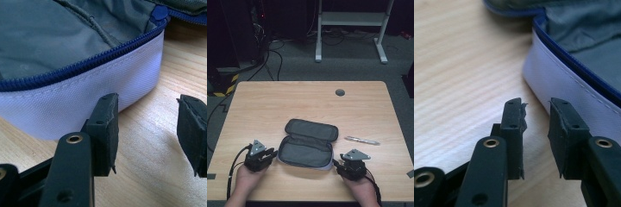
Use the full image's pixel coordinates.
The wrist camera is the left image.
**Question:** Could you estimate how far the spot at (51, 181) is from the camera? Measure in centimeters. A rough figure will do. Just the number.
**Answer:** 5

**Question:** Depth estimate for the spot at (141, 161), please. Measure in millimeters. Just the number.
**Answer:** 107

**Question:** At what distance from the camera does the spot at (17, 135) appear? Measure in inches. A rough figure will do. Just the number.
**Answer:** 5

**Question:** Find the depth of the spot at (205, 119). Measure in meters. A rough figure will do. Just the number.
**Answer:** 0.07

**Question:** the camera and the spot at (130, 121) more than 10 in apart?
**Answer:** No

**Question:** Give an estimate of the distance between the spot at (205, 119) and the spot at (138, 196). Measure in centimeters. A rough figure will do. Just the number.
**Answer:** 6

